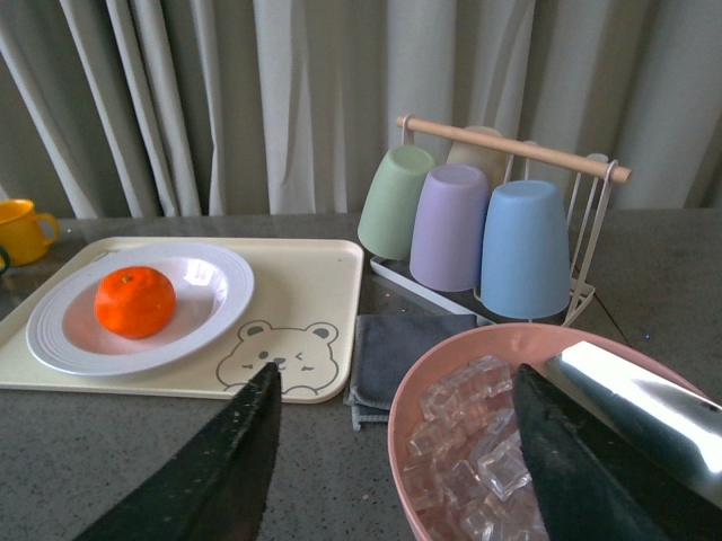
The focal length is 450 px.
In the left-right direction, the orange located at [137, 295] is displaced from the claw by 22.5 centimeters left.
